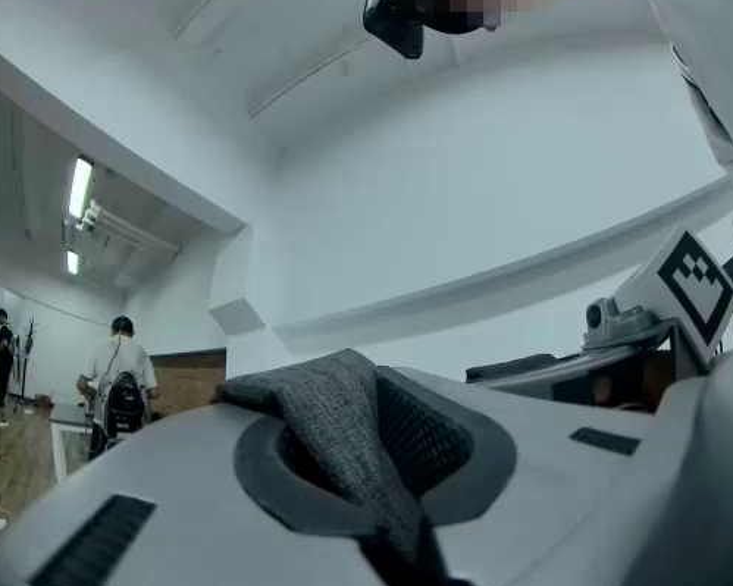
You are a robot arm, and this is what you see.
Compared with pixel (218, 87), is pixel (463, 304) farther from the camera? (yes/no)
no
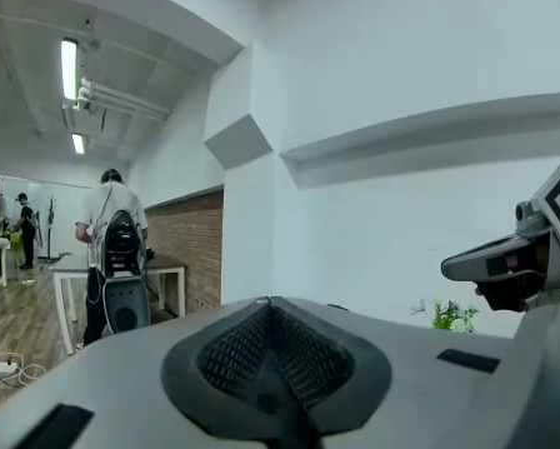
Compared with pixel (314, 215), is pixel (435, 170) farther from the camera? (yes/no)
no
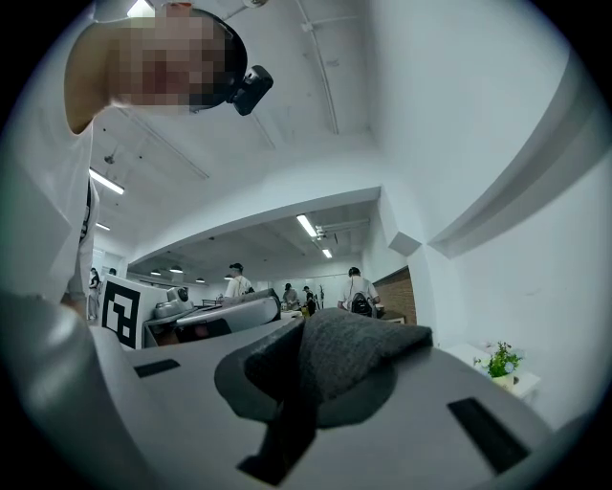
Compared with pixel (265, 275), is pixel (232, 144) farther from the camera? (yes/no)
no
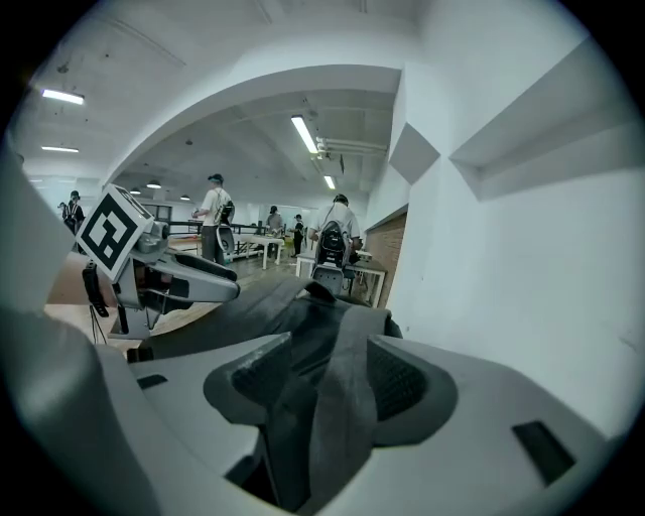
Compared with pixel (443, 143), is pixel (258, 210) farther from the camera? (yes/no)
yes
